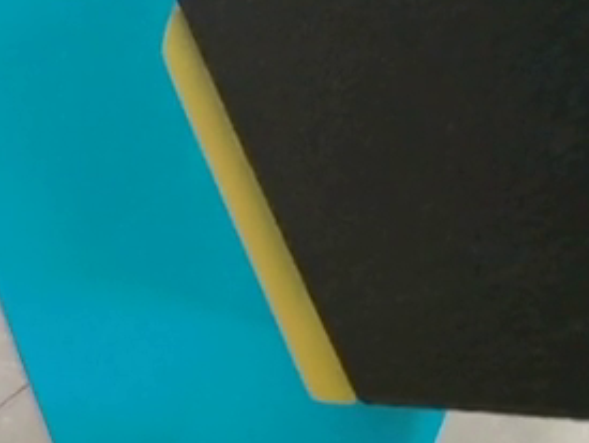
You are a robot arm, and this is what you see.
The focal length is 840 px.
distance between the surface at (153, 369) and the paper plane at pixel (61, 88)	45 mm.
distance between the surface at (204, 262) and the surface at (195, 322)	9 mm.
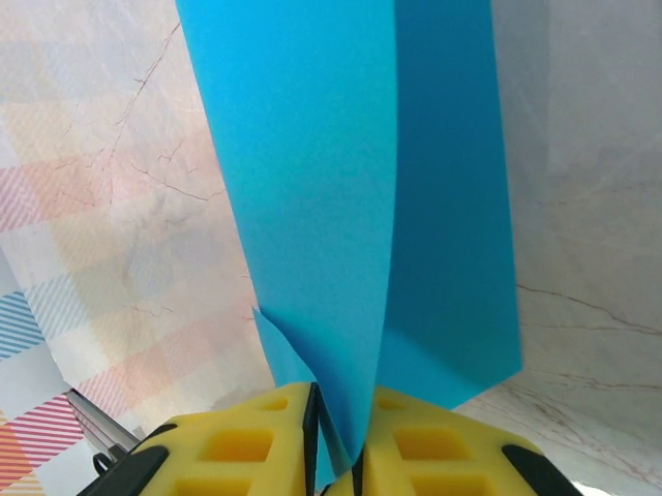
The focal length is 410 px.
distance between the surface at (238, 366) and the surface at (120, 457)	408 mm.
distance between the surface at (132, 290) and the surface at (405, 204)	219 mm.
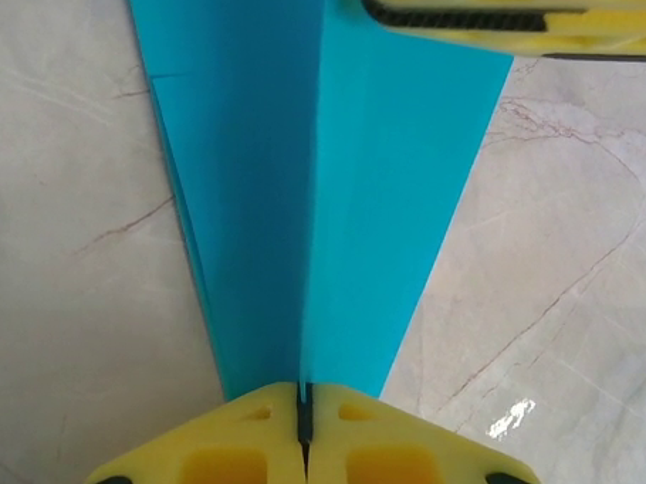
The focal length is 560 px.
distance between the sheet at pixel (267, 146) and the surface at (352, 190)	21 mm.
distance between the surface at (327, 371) and the surface at (175, 67)	58 mm.
